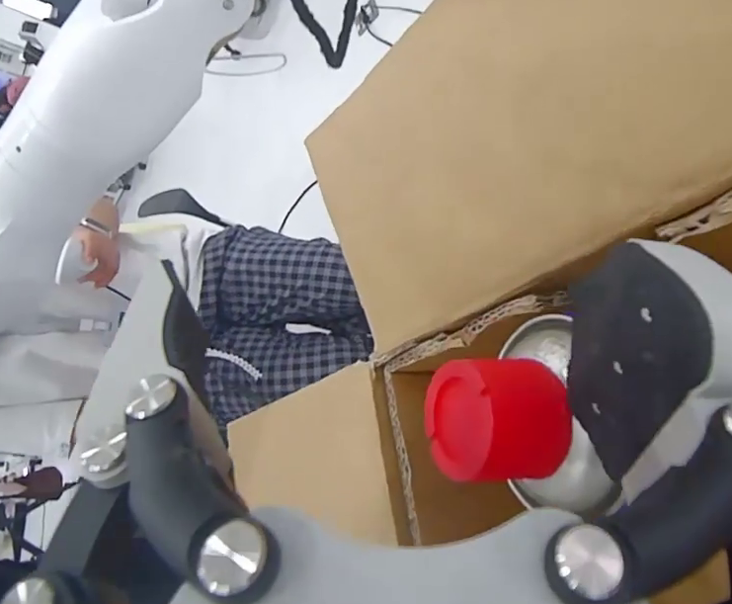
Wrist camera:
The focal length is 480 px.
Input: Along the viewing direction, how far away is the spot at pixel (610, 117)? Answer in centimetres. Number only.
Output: 13.2
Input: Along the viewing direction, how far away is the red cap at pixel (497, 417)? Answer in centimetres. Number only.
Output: 12.0
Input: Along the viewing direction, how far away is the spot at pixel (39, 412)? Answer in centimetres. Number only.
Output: 84.8
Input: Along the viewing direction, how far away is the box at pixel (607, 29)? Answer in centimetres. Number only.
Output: 12.6
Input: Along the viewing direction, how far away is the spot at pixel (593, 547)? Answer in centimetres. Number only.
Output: 5.7
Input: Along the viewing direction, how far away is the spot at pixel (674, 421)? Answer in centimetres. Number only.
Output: 7.3
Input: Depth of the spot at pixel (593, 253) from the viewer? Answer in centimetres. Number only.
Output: 14.5
